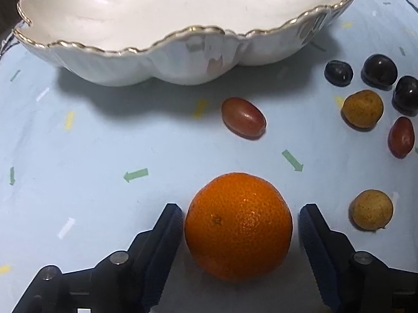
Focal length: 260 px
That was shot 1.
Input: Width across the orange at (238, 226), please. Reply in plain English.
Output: The width of the orange at (238, 226) is 45 mm.
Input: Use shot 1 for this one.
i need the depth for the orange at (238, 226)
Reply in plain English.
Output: From where the picture was taken, the orange at (238, 226) is about 92 mm away.
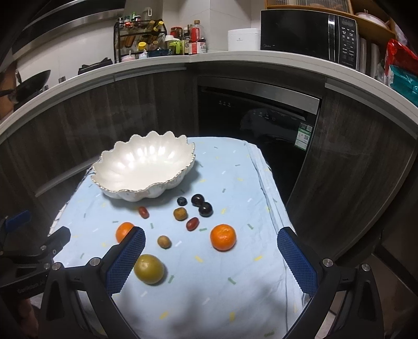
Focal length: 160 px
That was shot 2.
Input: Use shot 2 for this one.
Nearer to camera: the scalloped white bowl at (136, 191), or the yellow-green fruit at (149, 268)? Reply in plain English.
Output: Measured from the camera, the closer of the scalloped white bowl at (136, 191) and the yellow-green fruit at (149, 268) is the yellow-green fruit.
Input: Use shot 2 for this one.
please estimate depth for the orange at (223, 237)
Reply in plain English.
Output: In camera coordinates, the orange at (223, 237) has a depth of 247 mm.
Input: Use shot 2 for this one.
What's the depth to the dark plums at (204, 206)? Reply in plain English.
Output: Measured from the camera, the dark plums at (204, 206) is 313 mm away.
